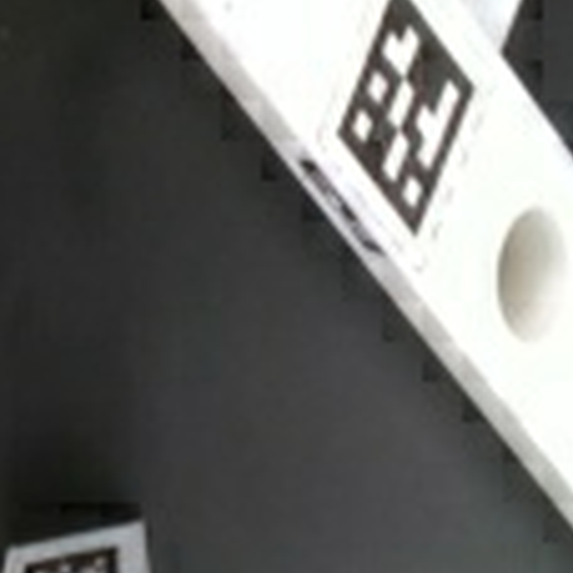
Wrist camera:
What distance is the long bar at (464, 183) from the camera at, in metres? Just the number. 0.160
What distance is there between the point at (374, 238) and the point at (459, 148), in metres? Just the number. 0.019
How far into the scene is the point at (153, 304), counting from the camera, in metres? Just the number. 0.176
